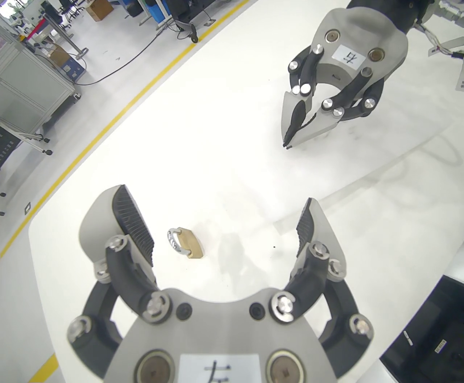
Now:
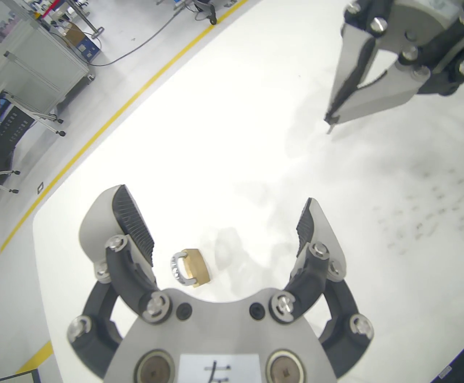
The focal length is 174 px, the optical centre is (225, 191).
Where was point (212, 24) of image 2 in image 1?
[194, 42]
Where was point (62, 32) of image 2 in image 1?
[47, 53]
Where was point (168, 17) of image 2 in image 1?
[151, 37]
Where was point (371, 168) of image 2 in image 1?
[330, 148]
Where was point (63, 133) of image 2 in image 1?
[50, 152]
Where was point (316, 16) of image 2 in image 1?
[281, 30]
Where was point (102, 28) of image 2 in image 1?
[86, 49]
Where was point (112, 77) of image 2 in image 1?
[98, 95]
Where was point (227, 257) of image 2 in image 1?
[217, 234]
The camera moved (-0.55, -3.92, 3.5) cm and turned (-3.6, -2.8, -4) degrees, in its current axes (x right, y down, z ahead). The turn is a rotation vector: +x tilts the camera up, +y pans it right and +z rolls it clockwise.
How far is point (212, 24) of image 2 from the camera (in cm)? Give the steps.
Match in image 1: (194, 42)
Lens distortion: too large to triangulate
Depth ≈ 170.5 cm
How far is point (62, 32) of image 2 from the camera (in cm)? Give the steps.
Match in image 1: (47, 53)
Lens distortion: too large to triangulate
Depth ≈ 238.2 cm
